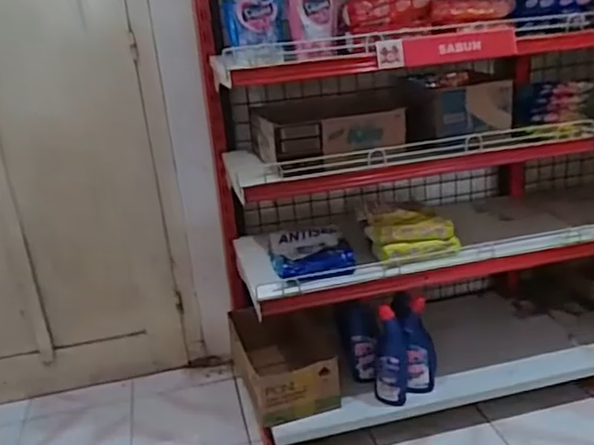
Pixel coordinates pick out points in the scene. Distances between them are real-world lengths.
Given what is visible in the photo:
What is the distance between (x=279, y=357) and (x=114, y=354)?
51.7 cm

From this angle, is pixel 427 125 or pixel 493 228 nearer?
pixel 427 125

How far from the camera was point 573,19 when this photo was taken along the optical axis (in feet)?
4.54

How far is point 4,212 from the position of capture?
1646 millimetres

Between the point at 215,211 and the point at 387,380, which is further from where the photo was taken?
the point at 215,211

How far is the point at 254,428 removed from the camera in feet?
5.17

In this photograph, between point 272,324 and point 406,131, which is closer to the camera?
point 406,131

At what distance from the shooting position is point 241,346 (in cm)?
163.0

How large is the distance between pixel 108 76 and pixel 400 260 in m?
0.89

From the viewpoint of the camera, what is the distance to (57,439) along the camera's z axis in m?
1.58

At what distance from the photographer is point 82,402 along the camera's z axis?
1678 millimetres

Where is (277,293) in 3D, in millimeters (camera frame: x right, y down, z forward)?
(-43, 154, 1371)

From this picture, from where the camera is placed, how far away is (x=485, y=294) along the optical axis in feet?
6.42

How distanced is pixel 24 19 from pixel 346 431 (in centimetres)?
126.2

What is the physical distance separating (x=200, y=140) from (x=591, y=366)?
1.18m

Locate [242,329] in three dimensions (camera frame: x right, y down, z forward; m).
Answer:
(-0.140, 0.274, 1.616)

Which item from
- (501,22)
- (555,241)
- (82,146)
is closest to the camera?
(501,22)

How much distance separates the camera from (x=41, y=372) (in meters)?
1.80

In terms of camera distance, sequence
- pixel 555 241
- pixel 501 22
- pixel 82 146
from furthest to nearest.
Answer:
pixel 82 146
pixel 555 241
pixel 501 22

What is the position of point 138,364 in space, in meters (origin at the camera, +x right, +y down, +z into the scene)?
(-0.462, 0.416, 1.844)

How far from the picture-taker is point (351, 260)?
1465mm

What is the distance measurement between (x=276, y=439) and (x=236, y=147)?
28.19 inches

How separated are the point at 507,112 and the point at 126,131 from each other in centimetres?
96.4
